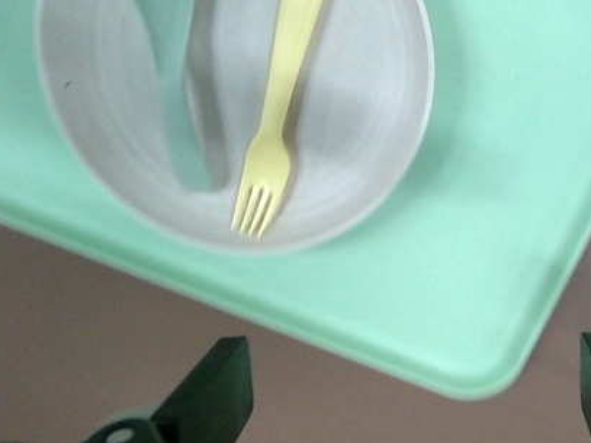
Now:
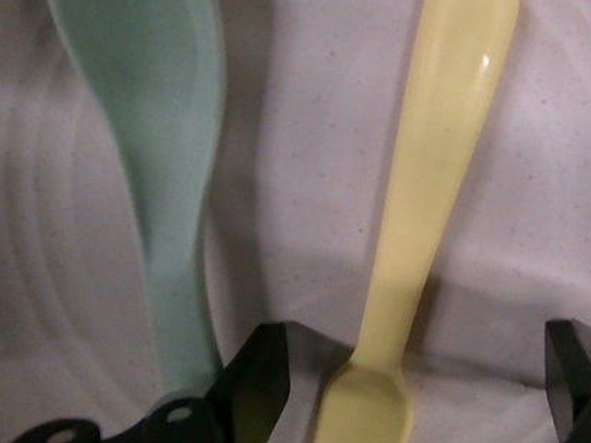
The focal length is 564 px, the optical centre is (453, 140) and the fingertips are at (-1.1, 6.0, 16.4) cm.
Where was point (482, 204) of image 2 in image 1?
[321, 58]
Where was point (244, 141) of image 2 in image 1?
[205, 23]
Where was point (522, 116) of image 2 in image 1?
[339, 14]
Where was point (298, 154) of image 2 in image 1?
[232, 31]
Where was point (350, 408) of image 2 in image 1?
[256, 156]
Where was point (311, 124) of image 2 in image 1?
[238, 16]
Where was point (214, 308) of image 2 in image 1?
[191, 111]
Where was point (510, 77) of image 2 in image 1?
out of view
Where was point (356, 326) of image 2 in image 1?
[261, 118]
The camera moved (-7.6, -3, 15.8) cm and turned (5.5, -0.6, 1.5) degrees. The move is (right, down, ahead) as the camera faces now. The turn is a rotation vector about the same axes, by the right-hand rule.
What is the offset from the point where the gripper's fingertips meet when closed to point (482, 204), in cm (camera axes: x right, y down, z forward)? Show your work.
In image 1: (321, 58)
Lens distortion: small
Corrected for the turn = (321, 58) rotated by (-5.5, 0.6, -1.5) degrees = (327, 116)
Disparity in x = 327 - 482 = -155 px
Pixels from centre = 327 - 453 = -126 px
Depth = (focal length × move right - pixels from centre × move ahead) / disparity = (564 × (-7.6) - (-126) × 15.8) / (-155) = (-4286.4 - (-1990.8)) / (-155) = -2295.6 / (-155) = 14.8 cm
Right of the camera = (x - centre x) × depth / focal length = (482 - 453) × 14.8 / 564 = 0.8 cm
Down from the camera = (y - centre y) × depth / focal length = (204 - 140) × 14.8 / 564 = 1.7 cm
Offset = (right, down, depth) - fingertips = (0.8, 1.7, 14.8) - (-1.1, 6.0, 16.4) = (1.9, -4.3, -1.6) cm
Between the fingers? no
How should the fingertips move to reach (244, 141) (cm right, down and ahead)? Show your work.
In image 1: (205, 23)
Lens distortion: small
Corrected for the turn = (205, 23) rotated by (-5.5, 0.6, -1.5) degrees = (213, 85)
Disparity in y = 85 - 141 = -56 px
Pixels from centre = 85 - 140 = -55 px
Depth = (focal length × move down - pixels from centre × move ahead) / disparity = (564 × (-3) - (-55) × 15.8) / (-56) = (-1692 - (-869)) / (-56) = -823 / (-56) = 14.7 cm
Right of the camera = (x - centre x) × depth / focal length = (244 - 453) × 14.7 / 564 = -5.4 cm
Down from the camera = (y - centre y) × depth / focal length = (141 - 140) × 14.7 / 564 = 0.0 cm
Offset = (right, down, depth) - fingertips = (-5.4, 0.0, 14.7) - (-1.1, 6.0, 16.4) = (-4.3, -6.0, -1.7) cm
Between the fingers? no
